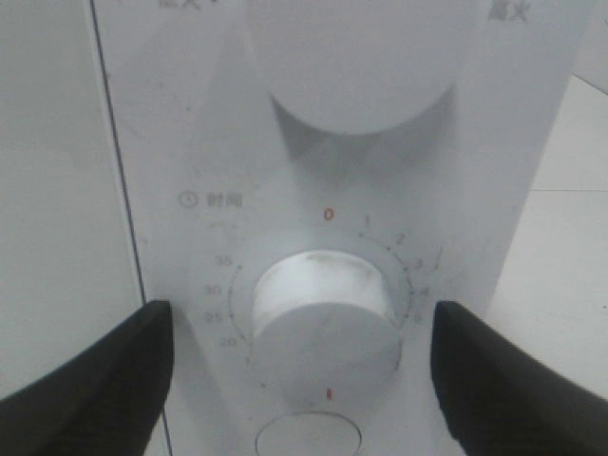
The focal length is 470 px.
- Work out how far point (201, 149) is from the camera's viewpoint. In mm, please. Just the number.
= 102
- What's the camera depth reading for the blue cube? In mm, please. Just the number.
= Not in the image
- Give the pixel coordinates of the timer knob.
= (322, 305)
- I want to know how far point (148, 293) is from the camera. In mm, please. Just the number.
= 123
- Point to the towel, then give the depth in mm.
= Not found
